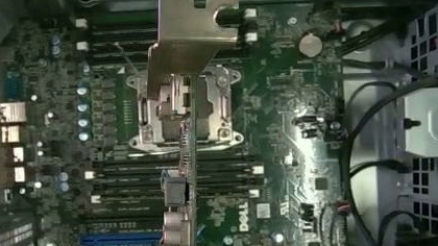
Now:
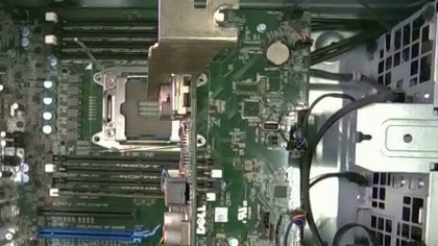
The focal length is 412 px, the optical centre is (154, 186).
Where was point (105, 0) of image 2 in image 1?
[135, 3]
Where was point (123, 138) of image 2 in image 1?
[161, 140]
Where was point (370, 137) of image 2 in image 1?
[419, 122]
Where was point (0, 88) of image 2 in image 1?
[34, 98]
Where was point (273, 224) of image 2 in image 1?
[316, 217]
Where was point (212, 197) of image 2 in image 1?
[256, 194]
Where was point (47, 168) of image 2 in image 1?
[87, 175]
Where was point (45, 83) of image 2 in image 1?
[78, 90]
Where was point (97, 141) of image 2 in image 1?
[134, 145]
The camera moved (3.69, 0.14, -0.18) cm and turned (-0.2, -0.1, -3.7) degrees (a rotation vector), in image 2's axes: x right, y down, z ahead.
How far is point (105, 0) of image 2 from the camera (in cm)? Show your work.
Same point in image 1: (135, 3)
Lens distortion: small
Corrected for the turn = (135, 3) rotated by (0.2, 0.1, 3.7) degrees = (148, 0)
Shift in x = 148 - 105 = 43 px
Pixels from centre = 148 - 154 = -6 px
Depth = (focal length × move right - pixels from centre × move ahead) / shift = (412 × 3.69 - (-6) × (-0.18)) / 43 = (1520.28 - 1.08) / 43 = 1519.2 / 43 = 35.3 cm
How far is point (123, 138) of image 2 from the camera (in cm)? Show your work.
Same point in image 1: (161, 140)
Lens distortion: small
Corrected for the turn = (161, 140) rotated by (0.2, 0.1, 3.7) degrees = (165, 139)
Shift in x = 165 - 123 = 42 px
Pixels from centre = 165 - 154 = 11 px
Depth = (focal length × move right - pixels from centre × move ahead) / shift = (412 × 3.69 - 11 × (-0.18)) / 42 = (1520.28 - (-1.98)) / 42 = 1522.26 / 42 = 36.2 cm
